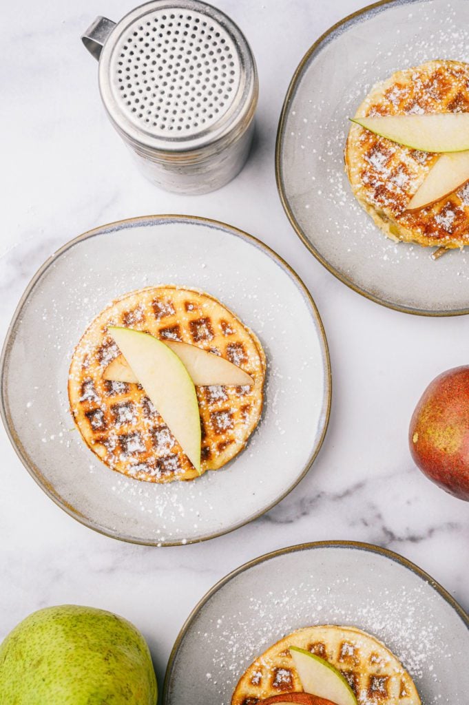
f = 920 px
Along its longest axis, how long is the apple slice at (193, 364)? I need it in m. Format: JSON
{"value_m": 0.073}

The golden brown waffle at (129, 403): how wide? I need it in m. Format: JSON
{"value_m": 0.100}

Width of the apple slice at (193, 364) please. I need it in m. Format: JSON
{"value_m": 0.019}

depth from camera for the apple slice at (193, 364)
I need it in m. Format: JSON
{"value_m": 0.464}

